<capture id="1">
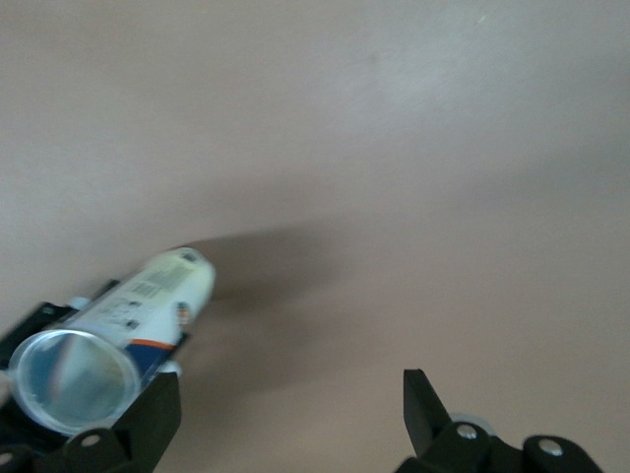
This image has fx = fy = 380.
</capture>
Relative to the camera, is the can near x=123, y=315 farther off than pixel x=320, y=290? No
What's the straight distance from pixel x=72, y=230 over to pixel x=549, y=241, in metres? 0.543 m
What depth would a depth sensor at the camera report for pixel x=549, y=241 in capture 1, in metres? 0.437 m
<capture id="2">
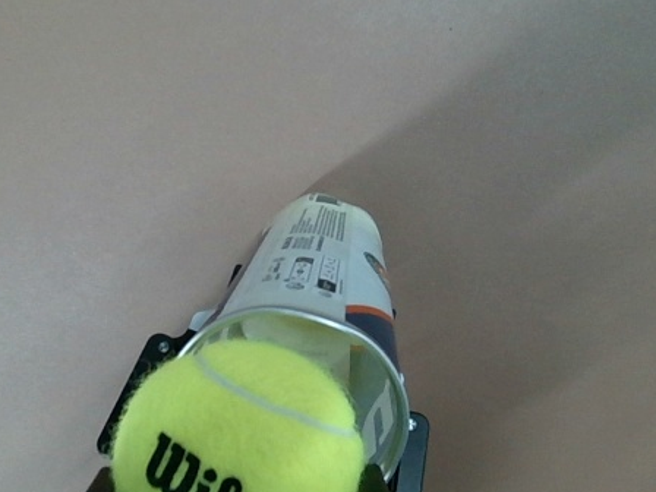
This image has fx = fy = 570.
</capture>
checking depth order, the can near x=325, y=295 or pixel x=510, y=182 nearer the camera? The can near x=325, y=295
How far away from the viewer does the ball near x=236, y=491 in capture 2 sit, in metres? 0.117 m
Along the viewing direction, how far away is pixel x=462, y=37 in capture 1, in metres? 0.381 m
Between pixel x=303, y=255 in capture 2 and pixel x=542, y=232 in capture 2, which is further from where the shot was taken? Pixel x=542, y=232 in capture 2
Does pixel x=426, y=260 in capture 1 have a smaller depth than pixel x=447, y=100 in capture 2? No
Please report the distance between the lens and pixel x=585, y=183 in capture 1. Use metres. 0.421 m
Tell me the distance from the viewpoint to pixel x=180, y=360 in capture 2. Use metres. 0.138 m
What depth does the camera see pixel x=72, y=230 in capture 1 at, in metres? 0.422 m
